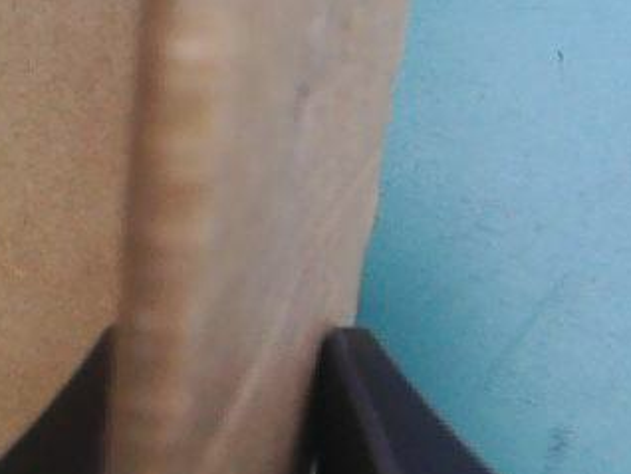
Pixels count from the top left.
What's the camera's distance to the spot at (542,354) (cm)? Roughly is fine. The camera is 37 centimeters from the spot at (542,354).
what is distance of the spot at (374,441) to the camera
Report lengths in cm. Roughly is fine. Somewhere near 9 centimeters.
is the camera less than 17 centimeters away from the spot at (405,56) No.
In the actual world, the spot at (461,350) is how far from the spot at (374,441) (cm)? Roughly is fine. The distance is about 28 centimeters.
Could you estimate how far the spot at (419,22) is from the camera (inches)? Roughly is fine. It's roughly 16 inches from the lens.
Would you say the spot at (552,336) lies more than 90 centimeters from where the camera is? No.
